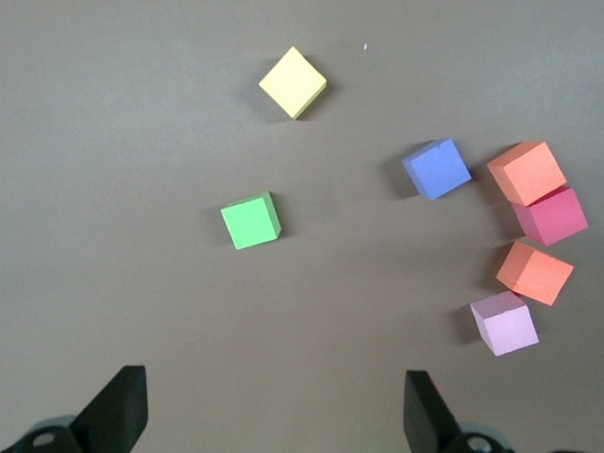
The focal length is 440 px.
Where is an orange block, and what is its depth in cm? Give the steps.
Position in the image: (537, 275)
Opposite edges: (524, 295), (544, 253)
Span in pixels = √((544 − 524)² + (295 − 253)²) = 47 px
Actual span ≈ 6.2 cm
Distance = focal length × actual span ÷ span in pixels = 440 × 6.2 ÷ 47 = 58.0 cm
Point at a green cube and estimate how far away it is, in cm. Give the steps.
Position in the image: (250, 216)
Opposite edges: (228, 229), (276, 213)
Span in pixels = √((276 − 228)² + (229 − 213)²) = 51 px
Actual span ≈ 7.0 cm
Distance = focal length × actual span ÷ span in pixels = 440 × 7.0 ÷ 51 = 60.4 cm
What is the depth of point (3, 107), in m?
0.637
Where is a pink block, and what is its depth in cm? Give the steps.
Position in the image: (501, 315)
Opposite edges: (495, 296), (513, 350)
Span in pixels = √((513 − 495)² + (350 − 296)²) = 57 px
Actual span ≈ 7.7 cm
Distance = focal length × actual span ÷ span in pixels = 440 × 7.7 ÷ 57 = 59.4 cm
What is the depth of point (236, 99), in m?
0.619
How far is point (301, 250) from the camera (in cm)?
65.8
